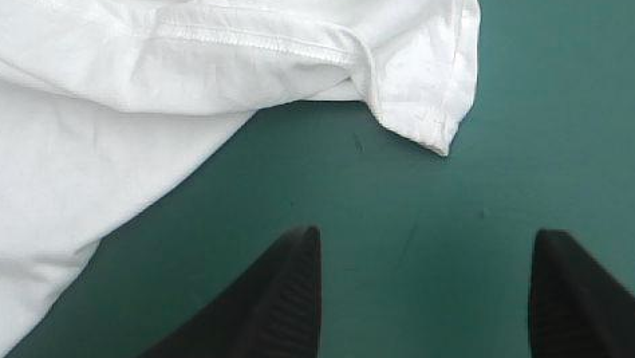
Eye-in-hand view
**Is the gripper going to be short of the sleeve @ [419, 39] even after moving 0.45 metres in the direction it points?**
No

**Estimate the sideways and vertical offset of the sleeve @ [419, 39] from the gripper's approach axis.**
Left 0.001 metres; down 0.022 metres

